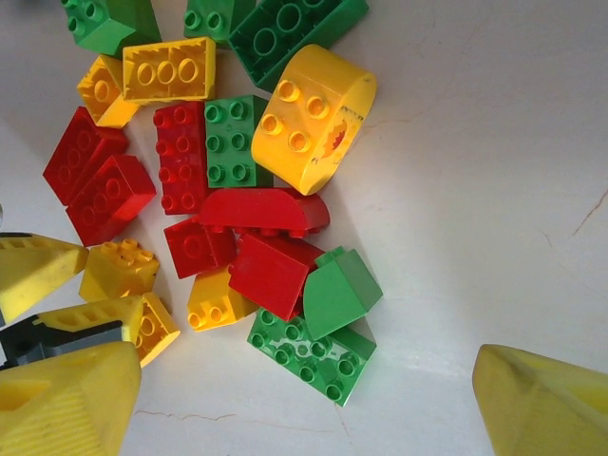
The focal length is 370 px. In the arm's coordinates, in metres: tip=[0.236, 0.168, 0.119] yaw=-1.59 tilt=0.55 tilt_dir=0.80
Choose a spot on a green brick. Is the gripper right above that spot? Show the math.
Green brick: pixel (330, 363)
Going straight down, the gripper lands at: (392, 275)
Gap right in the image ~ -0.027 m
Gap up in the image ~ -0.045 m
Image right, in the arm's axes = (cos(yaw), sin(yaw)) = (cos(-1.59), sin(-1.59)) = (-0.019, -1.000)
Image up, in the arm's axes = (-sin(yaw), cos(yaw)) = (1.000, -0.019)
Move = gap right * image right + gap up * image up = -0.027 * (-0.019, -1.000) + (-0.045) * (1.000, -0.019) = (-0.044, 0.028) m
New position = tip + move = (0.236, 0.168) + (-0.044, 0.028) = (0.192, 0.196) m
Distance to move = sqrt((-0.044)**2 + 0.028**2) = 0.052 m
Lined up (within 0.02 m)? 0.052 >= 0.02, so no
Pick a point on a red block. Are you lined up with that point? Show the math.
Red block: pixel (85, 146)
Going straight down, the gripper lands at: (392, 275)
Gap right in the image ~ -0.203 m
Gap up in the image ~ 0.072 m
Image right, in the arm's axes = (cos(yaw), sin(yaw)) = (cos(-1.59), sin(-1.59)) = (-0.019, -1.000)
Image up, in the arm's axes = (-sin(yaw), cos(yaw)) = (1.000, -0.019)
Move = gap right * image right + gap up * image up = -0.203 * (-0.019, -1.000) + 0.072 * (1.000, -0.019) = (0.076, 0.202) m
New position = tip + move = (0.236, 0.168) + (0.076, 0.202) = (0.312, 0.370) m
Distance to move = sqrt(0.076**2 + 0.202**2) = 0.216 m
Lined up (within 0.02 m)? 0.216 >= 0.02, so no
